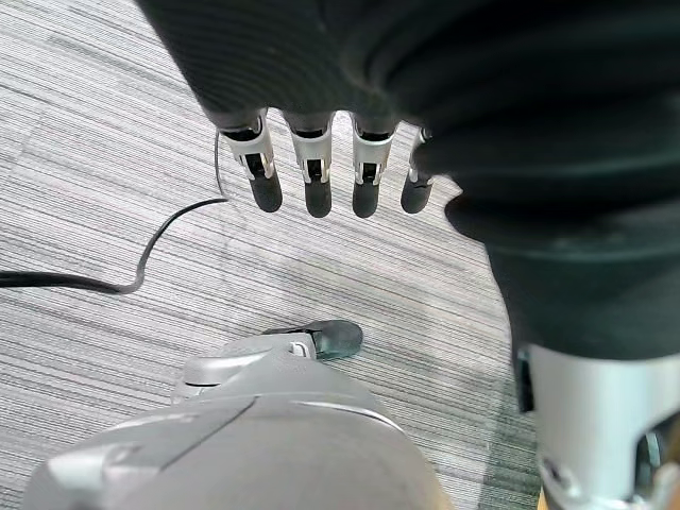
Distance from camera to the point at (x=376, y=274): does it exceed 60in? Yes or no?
No.
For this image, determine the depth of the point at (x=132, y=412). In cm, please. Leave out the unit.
48.3
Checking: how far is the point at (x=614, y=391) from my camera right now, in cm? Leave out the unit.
5.1
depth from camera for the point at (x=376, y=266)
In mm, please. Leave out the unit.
605
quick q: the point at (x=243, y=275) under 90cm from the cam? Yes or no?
Yes.
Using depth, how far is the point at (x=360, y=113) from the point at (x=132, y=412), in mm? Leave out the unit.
579
